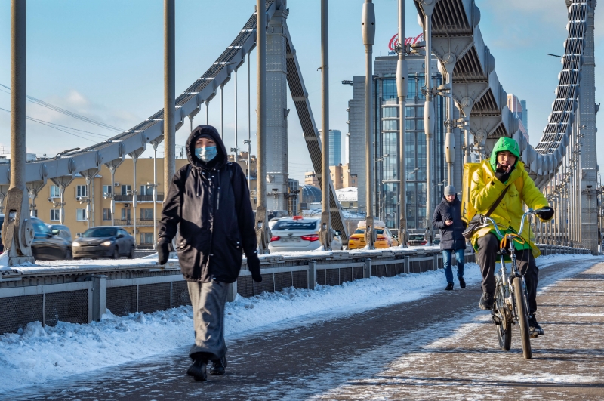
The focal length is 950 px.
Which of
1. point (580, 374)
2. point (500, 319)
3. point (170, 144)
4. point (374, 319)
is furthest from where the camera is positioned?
point (170, 144)

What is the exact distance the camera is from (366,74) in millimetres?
30172

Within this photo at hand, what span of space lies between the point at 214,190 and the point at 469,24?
3901cm

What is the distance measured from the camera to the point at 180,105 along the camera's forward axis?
188ft

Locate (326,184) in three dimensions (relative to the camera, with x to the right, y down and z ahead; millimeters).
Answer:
(725, -468, 28172)

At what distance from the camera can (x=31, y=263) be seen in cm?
1288

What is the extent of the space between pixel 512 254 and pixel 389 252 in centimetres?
1418

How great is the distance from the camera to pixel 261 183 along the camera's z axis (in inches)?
866

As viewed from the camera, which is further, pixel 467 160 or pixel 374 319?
pixel 467 160

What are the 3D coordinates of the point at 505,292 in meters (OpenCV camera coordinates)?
(1.60, 0.73, 7.52)

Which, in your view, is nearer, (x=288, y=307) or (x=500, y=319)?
(x=500, y=319)

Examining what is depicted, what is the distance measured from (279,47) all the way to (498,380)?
5919 cm

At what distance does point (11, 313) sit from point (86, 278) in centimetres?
127

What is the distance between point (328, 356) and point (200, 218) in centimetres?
181

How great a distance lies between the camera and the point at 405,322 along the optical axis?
1080cm

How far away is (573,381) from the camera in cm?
622

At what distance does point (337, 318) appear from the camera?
1169cm

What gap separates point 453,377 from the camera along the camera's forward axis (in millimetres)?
6457

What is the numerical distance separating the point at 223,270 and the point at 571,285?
14.0 meters

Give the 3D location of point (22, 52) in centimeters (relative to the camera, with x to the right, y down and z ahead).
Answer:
(-381, -201, 1298)

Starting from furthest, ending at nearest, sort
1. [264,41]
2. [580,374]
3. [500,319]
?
[264,41], [500,319], [580,374]

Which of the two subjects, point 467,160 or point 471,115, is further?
point 471,115

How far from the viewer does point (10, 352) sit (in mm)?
6973
